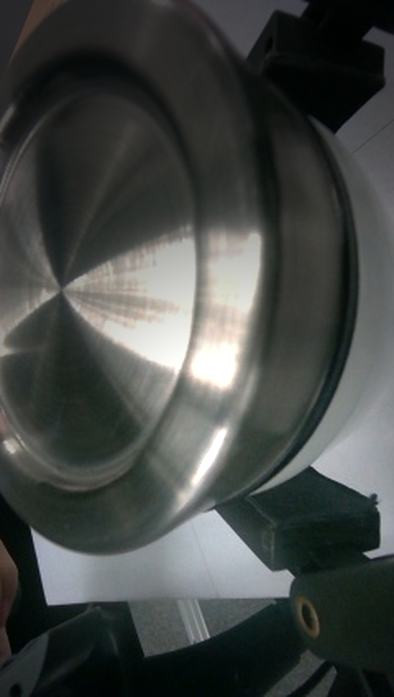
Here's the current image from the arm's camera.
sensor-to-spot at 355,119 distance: 17.2 centimetres
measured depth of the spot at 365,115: 17.0 centimetres
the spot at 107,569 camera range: 31.4 centimetres
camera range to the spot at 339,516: 6.7 centimetres
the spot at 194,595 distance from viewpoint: 25.2 centimetres
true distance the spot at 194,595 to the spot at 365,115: 31.0 centimetres
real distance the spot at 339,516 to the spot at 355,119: 18.5 centimetres
